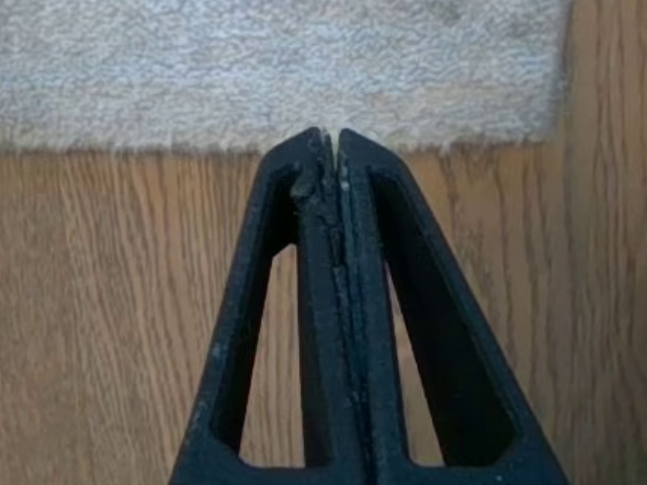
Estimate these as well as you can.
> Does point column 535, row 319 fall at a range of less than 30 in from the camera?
Yes
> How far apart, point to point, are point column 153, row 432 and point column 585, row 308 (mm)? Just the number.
241
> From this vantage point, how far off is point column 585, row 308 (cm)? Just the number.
51.4
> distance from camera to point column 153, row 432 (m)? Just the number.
0.539
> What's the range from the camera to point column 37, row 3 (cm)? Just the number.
42.2
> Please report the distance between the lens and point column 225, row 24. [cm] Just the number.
42.4
